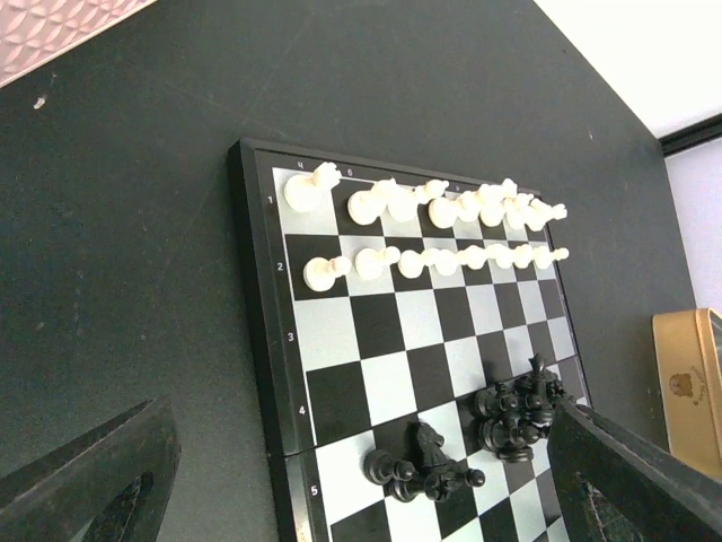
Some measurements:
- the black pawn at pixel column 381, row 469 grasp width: 0.5 in
